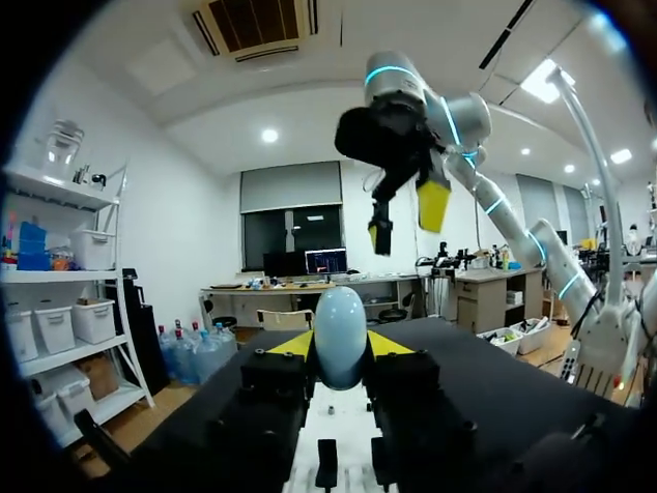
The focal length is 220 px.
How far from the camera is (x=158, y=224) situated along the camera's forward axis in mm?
1723

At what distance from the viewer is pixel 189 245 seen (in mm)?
2266

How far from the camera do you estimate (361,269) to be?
9.930 feet

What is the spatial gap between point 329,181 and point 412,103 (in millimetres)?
3069

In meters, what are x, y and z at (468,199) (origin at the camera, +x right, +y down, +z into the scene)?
(2.257, -0.780, 2.945)

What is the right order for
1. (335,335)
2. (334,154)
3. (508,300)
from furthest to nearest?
1. (334,154)
2. (508,300)
3. (335,335)

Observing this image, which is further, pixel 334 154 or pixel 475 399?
pixel 334 154

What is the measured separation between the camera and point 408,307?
2001 mm

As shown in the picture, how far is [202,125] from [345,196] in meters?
2.181

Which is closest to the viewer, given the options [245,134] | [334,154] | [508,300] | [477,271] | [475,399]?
[475,399]

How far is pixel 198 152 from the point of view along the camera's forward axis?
2.334 m

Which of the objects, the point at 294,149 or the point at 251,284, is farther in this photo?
the point at 294,149

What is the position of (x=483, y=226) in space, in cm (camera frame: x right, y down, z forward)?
(252.2, -34.6, 290.7)

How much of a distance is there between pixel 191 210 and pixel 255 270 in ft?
4.270

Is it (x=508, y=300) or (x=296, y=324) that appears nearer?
(x=296, y=324)

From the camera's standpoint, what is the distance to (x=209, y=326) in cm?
223.8

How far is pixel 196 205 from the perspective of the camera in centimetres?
244.6

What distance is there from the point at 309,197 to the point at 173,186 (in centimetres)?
193.6

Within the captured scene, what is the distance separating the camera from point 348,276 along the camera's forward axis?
8.773ft

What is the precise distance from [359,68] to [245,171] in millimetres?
2451

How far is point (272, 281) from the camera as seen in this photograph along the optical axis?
8.143 feet

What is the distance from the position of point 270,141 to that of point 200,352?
2.423 meters

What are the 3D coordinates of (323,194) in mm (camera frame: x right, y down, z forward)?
(-73, -780, 3194)
